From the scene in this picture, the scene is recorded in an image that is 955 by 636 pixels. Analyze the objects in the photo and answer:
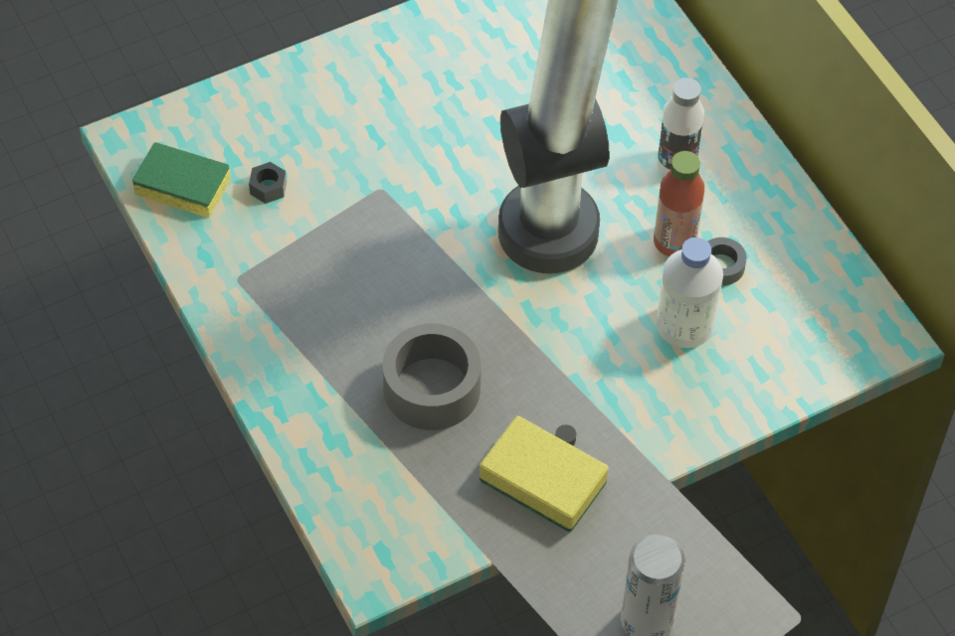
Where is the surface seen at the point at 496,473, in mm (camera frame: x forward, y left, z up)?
(2325, -20, -158)

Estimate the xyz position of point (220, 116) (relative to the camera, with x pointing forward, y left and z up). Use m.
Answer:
(2.621, 0.294, 0.230)

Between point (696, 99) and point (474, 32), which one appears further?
point (474, 32)

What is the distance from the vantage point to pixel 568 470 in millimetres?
2327

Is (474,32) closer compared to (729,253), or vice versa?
(729,253)

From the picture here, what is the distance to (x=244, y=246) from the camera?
2.519 meters

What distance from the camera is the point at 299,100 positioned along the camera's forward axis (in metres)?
2.635

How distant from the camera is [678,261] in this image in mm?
2370

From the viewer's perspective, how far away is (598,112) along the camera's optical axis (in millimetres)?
2360

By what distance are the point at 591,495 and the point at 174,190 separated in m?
0.589

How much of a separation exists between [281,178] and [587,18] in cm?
55.3

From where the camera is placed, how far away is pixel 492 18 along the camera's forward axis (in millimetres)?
2709

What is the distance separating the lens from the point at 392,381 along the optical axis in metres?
2.367

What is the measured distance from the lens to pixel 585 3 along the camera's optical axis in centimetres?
208.8

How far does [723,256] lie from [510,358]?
0.889 ft

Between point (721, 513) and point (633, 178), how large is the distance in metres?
0.710

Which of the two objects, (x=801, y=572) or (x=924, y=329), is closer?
(x=924, y=329)
